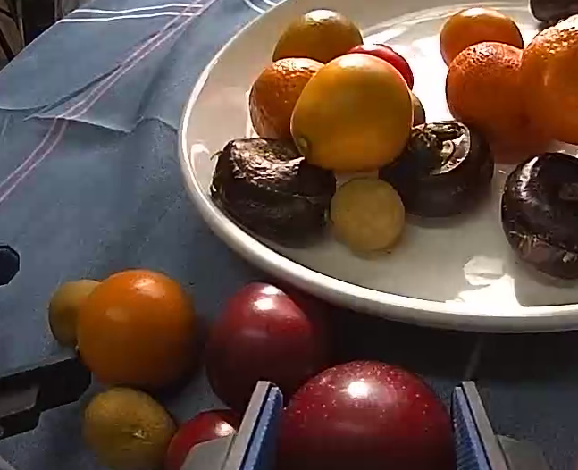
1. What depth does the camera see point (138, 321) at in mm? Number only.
158
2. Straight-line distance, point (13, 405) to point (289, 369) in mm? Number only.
86
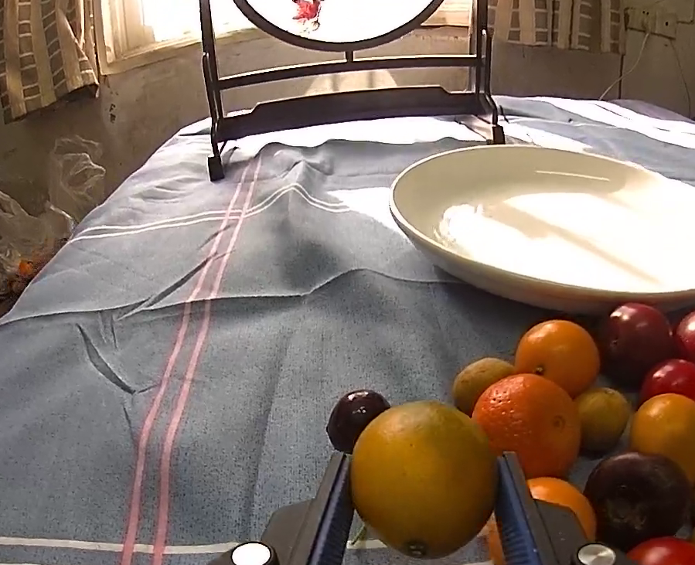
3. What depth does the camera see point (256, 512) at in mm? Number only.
166
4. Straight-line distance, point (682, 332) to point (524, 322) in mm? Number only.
88
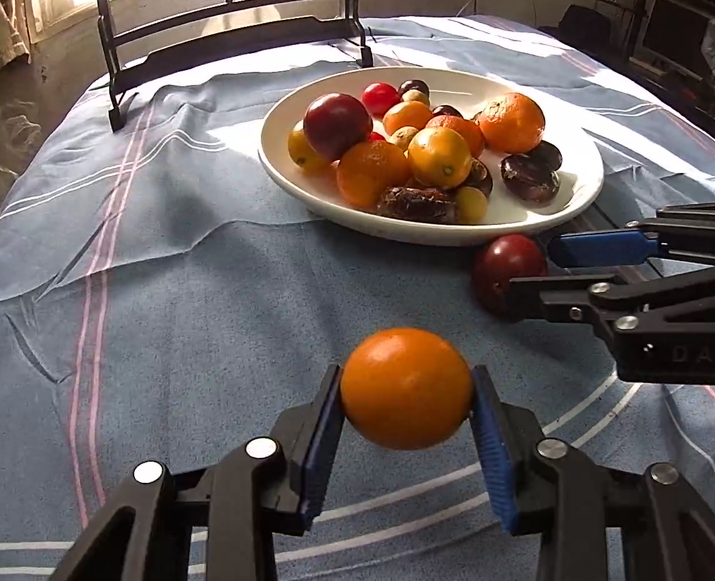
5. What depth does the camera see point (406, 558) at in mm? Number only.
118
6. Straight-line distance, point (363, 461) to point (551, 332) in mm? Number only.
113
